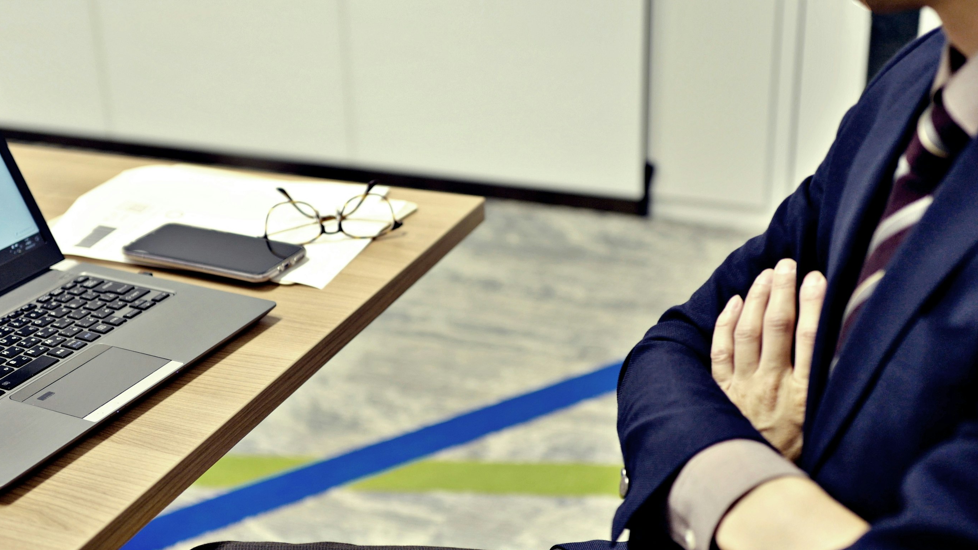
Give me the depth of the spot at (1, 409). Tell me briefly. Answer: Estimated at 44.9 inches.
Give me the depth of the shirt cuff at pixel (718, 489). Tell me briefly. Answer: Estimated at 42.4 inches.
Give me the depth of the white document at pixel (206, 210). Tell me briefly. Answer: Estimated at 58.0 inches.
Give me the depth of the striped tie at pixel (906, 200). Tell me briefly. Answer: Estimated at 42.2 inches.
